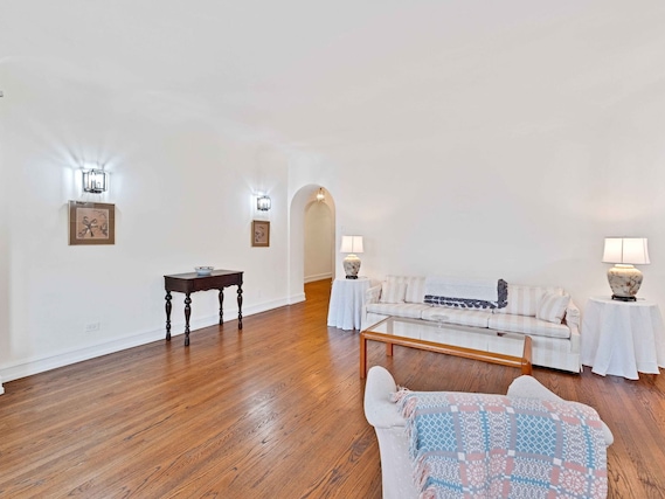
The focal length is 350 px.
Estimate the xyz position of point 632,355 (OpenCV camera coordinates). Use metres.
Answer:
(2.67, 0.95, 3.09)

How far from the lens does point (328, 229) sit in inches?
392

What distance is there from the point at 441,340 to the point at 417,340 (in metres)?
0.63

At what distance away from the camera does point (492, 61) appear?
2728 mm

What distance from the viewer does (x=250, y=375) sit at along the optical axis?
3.07m

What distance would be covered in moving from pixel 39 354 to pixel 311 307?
3691mm

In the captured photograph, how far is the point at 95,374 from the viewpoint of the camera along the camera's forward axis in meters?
3.07

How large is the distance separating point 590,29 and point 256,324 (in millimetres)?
4523

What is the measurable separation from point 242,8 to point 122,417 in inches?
110

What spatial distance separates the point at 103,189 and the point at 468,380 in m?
3.96

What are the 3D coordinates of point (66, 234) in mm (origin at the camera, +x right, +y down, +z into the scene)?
(-2567, -146, 3305)

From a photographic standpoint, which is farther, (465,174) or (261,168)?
(261,168)

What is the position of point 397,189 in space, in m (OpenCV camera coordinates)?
(0.97, -0.89, 5.15)

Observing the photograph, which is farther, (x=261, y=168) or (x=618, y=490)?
(x=261, y=168)

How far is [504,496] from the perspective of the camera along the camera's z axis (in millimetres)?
1018

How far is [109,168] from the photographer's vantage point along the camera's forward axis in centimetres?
362

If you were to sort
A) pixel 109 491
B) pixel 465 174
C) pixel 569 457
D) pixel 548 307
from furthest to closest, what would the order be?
1. pixel 465 174
2. pixel 548 307
3. pixel 109 491
4. pixel 569 457

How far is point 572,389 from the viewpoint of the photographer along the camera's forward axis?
2880mm

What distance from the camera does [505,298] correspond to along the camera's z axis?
399 centimetres

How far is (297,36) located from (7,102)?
100 inches

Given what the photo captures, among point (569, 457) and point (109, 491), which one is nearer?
point (569, 457)

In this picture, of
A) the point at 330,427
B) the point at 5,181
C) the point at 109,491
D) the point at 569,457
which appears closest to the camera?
the point at 569,457

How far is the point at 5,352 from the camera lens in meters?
2.90
